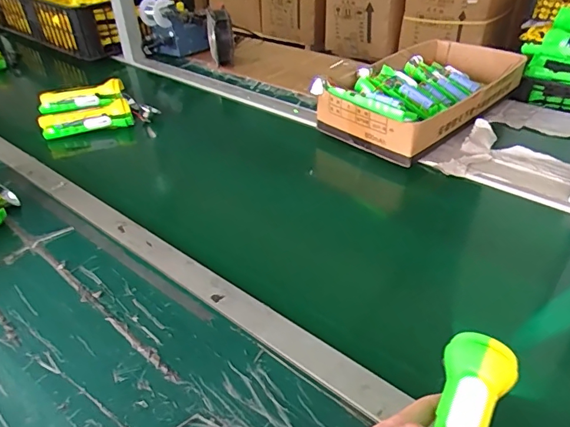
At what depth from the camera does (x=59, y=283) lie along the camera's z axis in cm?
53.6

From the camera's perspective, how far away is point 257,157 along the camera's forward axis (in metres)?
1.064

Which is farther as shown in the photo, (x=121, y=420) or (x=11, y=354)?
(x=11, y=354)

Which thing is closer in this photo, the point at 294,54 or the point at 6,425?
the point at 6,425

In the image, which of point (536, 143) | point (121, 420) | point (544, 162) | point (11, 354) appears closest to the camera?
point (121, 420)

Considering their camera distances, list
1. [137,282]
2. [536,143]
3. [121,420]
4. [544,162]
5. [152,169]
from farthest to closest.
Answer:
[152,169] → [536,143] → [544,162] → [137,282] → [121,420]

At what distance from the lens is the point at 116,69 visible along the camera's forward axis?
3.602 ft

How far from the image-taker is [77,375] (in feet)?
1.448

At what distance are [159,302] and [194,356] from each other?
0.284ft

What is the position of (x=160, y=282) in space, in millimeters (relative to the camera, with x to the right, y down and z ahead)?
(-149, 83, 532)

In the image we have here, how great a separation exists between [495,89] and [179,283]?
0.676 meters

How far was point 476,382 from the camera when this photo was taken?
0.326m

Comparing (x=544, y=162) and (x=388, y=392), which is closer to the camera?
(x=388, y=392)

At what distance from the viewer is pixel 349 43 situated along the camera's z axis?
2.774 m

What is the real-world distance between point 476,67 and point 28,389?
40.72 inches

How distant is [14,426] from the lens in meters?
0.405

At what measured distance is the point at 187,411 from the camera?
1.344 ft

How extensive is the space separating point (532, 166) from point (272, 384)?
0.561 meters

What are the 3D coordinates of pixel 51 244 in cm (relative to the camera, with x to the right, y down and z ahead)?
(-31.0, 4.1, 59.0)

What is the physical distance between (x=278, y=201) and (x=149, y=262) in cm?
55.5

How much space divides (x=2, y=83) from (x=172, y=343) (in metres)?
0.962

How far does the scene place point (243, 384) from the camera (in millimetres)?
430

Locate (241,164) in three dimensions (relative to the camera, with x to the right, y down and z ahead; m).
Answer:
(-0.105, -0.119, 1.076)
